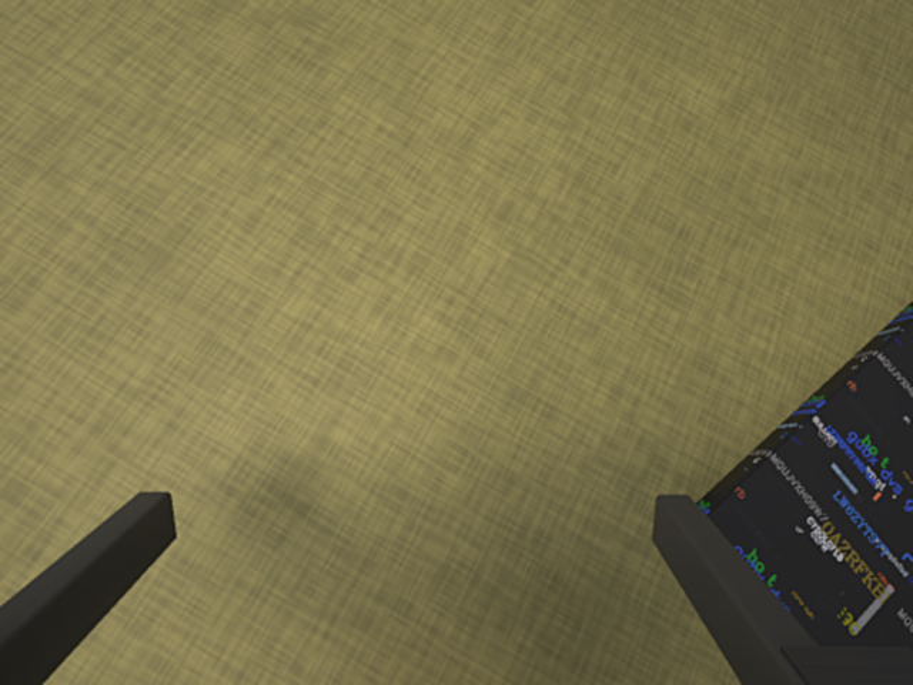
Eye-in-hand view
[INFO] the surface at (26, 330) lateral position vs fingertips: 125 mm to the left
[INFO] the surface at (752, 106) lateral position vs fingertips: 136 mm to the right
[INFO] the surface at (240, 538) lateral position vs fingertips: 55 mm to the left
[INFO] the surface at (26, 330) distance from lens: 157 mm
